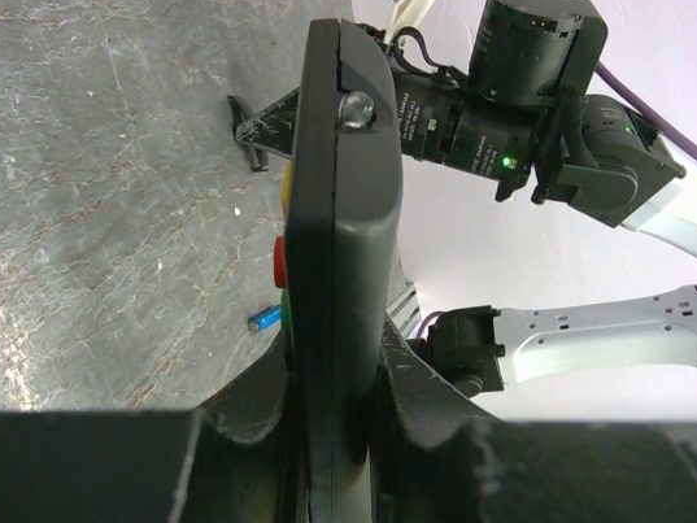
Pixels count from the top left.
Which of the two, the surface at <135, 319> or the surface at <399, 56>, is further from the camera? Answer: surface at <399, 56>
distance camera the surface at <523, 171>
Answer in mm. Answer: 342
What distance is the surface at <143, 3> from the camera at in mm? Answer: 308
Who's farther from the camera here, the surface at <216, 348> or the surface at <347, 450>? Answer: surface at <216, 348>
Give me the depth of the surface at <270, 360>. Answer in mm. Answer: 102
